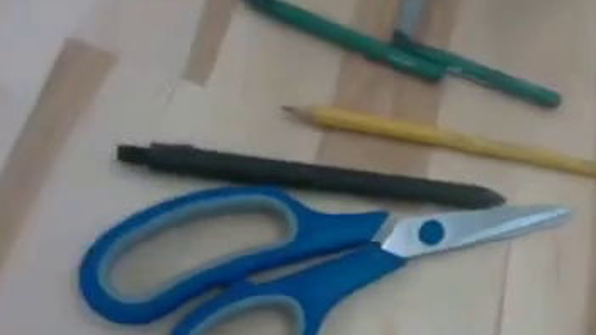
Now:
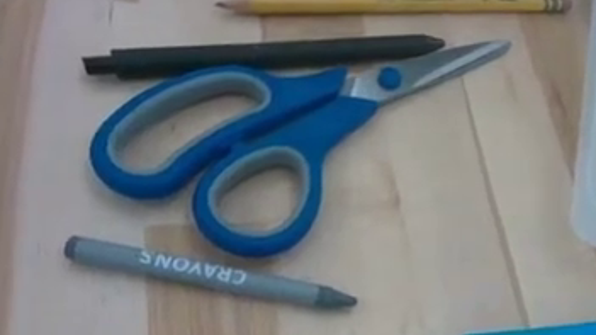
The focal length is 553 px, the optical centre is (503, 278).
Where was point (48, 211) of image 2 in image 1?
[17, 310]
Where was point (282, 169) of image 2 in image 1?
[281, 316]
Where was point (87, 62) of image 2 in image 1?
[122, 149]
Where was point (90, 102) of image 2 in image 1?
[111, 192]
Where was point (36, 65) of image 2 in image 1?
[73, 138]
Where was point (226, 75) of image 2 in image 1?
[258, 198]
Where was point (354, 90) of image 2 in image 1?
[387, 240]
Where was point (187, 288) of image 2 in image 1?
out of view
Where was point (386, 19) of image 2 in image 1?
[455, 157]
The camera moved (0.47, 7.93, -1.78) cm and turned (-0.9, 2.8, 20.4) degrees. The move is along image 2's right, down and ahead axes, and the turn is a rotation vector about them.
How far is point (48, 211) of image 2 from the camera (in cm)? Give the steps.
In image 1: (17, 310)
Lens distortion: too large to triangulate
Depth ≈ 17.4 cm
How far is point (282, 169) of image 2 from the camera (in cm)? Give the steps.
In image 1: (281, 316)
Lens distortion: small
Corrected for the turn = (281, 316) rotated by (0.9, -2.8, -20.4) degrees = (276, 389)
Disparity in y = 389 − 169 = 220 px
Pixels from centre = 389 − 278 = 111 px
Depth = (focal length × move down − pixels from centre × move ahead) ÷ disparity = (553 × 7.93 − 111 × (-1.78)) ÷ 220 = (4385.29 − (-197.58)) ÷ 220 = 4582.87 ÷ 220 = 20.8 cm
